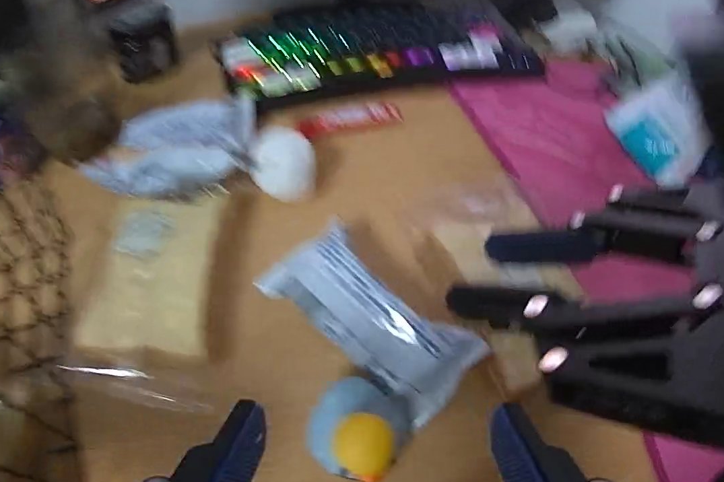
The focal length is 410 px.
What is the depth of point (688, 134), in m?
0.29
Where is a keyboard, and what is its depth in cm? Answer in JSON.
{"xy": [364, 48], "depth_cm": 31.9}
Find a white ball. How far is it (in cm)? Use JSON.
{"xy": [285, 164], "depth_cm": 24.0}
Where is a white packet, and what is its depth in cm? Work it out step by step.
Pixel: (419, 359)
Endpoints: (297, 249), (455, 390)
Size in pixels = sqrt((455 - 297)^2 + (390 - 249)^2) = 212 px
True size: about 10.7 cm
Depth = focal length * true size / size in pixels = 410 * 10.7 / 212 = 20.7 cm
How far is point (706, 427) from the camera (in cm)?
7.7
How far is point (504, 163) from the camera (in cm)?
30.2
